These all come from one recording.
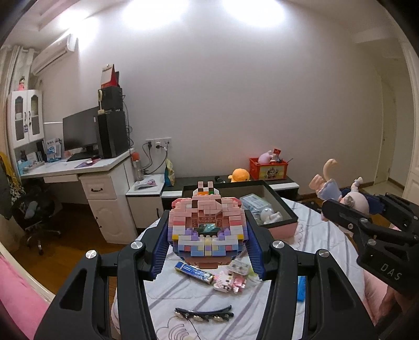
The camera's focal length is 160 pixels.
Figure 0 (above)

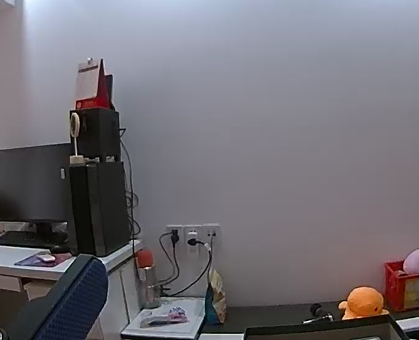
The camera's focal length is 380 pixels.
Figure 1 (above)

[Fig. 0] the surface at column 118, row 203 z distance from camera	105.3 cm
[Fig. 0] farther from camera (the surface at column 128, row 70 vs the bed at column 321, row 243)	the surface at column 128, row 70
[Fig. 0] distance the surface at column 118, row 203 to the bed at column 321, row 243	120.3 cm
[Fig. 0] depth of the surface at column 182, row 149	148.9 cm
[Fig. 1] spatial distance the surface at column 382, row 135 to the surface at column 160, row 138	100.0 cm
